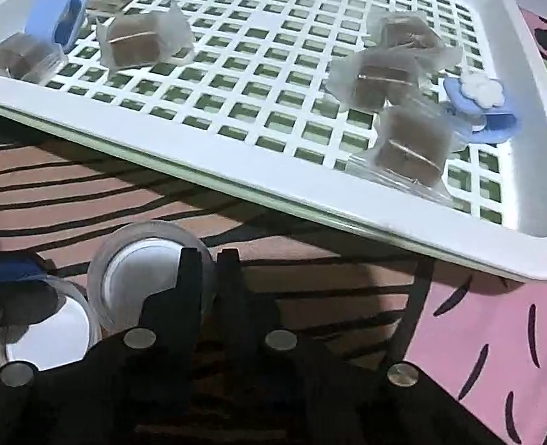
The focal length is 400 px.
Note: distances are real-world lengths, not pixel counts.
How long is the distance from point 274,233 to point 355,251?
0.099 ft

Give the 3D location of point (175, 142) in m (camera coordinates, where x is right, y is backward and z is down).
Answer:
(-0.030, -0.116, -0.024)

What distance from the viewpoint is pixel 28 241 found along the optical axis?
132 mm

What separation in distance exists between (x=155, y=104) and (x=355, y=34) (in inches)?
4.68

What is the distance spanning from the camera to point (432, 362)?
0.404 ft

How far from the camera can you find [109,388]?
2.56 inches

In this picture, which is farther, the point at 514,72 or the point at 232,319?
the point at 514,72

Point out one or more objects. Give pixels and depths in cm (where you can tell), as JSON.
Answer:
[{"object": "white tray", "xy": [546, 241]}, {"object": "patterned tabletop", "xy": [494, 339], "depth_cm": 12.7}]

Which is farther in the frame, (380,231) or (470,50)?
(470,50)

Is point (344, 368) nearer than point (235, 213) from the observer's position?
Yes

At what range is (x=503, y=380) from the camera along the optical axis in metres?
0.119

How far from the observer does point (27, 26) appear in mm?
157

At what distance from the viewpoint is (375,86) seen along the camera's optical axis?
15.7 cm

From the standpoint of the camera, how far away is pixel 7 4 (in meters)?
0.170

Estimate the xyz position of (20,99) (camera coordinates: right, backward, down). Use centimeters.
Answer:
(-9.4, -12.2, -4.4)

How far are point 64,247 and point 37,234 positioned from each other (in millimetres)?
14

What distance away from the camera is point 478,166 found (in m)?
0.156

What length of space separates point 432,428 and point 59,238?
136 millimetres
